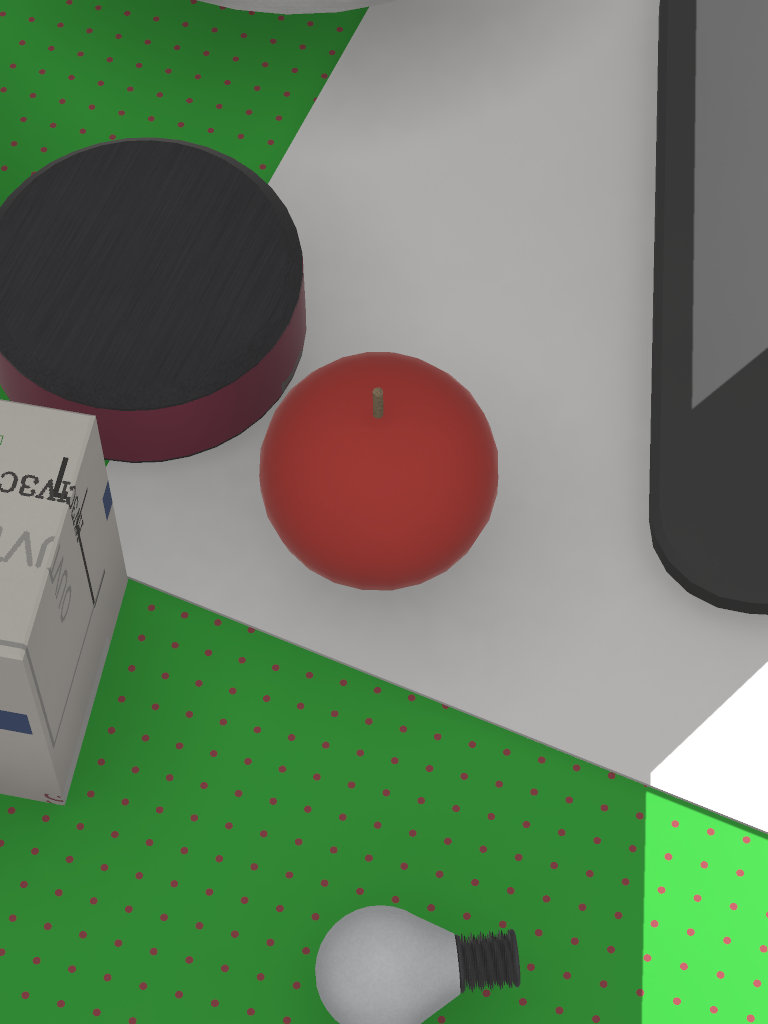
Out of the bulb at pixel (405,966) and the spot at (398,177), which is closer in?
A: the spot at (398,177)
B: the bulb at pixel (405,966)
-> B
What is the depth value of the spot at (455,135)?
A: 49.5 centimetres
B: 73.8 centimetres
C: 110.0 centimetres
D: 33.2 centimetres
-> B
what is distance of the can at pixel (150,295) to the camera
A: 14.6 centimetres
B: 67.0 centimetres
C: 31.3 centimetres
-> B
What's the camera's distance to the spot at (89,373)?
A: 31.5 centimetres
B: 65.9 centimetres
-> B
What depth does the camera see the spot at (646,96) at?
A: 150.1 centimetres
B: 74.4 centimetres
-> B
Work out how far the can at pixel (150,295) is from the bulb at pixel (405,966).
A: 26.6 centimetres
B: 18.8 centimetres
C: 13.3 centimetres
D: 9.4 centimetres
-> B
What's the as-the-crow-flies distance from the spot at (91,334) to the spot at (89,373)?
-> 1.2 centimetres
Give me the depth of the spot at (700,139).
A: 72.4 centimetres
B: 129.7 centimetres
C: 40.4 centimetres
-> A
